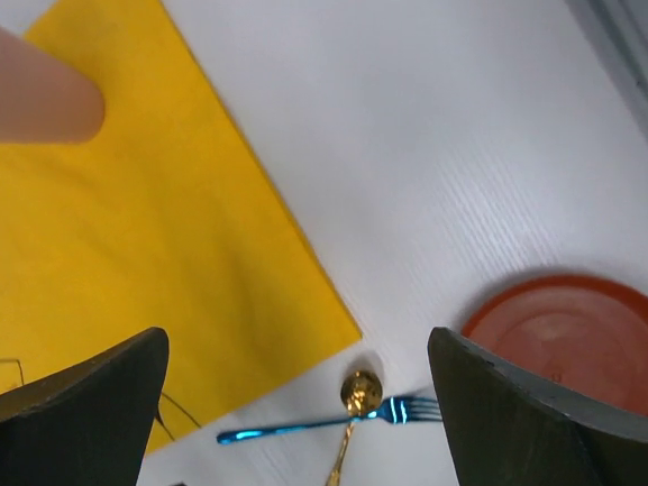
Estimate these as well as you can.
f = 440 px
Operator: Is the gap between the fingertips and the blue fork smaller than 200 mm? Return a boolean.
Robot: False
Operator: Is the gap between the fingertips and the gold spoon smaller than 160 mm? Return a boolean.
Robot: False
Operator: Is the gap between the fingertips and the cup smaller than 200 mm? Return a boolean.
Robot: False
